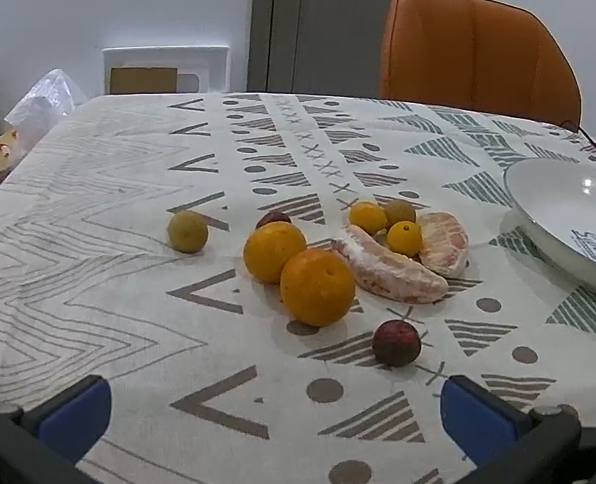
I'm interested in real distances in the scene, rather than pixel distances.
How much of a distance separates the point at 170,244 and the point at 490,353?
21.3cm

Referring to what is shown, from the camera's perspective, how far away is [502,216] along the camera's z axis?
16.00 inches

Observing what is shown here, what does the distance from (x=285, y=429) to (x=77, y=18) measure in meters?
1.765

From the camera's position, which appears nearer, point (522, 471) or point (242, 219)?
point (522, 471)

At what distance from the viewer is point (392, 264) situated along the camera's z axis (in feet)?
0.995

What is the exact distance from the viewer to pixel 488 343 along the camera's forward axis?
27.7 centimetres

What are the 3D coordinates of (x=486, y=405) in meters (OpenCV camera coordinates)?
(0.046, 0.039, 0.111)

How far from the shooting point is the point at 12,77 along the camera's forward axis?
1588 mm

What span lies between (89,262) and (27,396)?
110 millimetres

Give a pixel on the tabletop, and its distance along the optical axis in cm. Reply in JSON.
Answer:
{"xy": [68, 282], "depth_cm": 28.2}

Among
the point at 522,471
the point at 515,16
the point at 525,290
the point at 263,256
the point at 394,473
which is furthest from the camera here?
the point at 515,16

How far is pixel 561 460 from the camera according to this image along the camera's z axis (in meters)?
0.077

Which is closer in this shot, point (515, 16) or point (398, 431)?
point (398, 431)

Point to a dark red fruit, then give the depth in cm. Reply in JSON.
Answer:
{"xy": [396, 344], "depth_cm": 25.1}

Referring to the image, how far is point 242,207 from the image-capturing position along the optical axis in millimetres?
364

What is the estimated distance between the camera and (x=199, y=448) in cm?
20.1

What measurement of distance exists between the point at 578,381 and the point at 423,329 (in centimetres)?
10.1

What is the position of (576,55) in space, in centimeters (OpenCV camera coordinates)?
(83.4, -56.2, 124.9)

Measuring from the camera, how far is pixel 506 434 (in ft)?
0.318
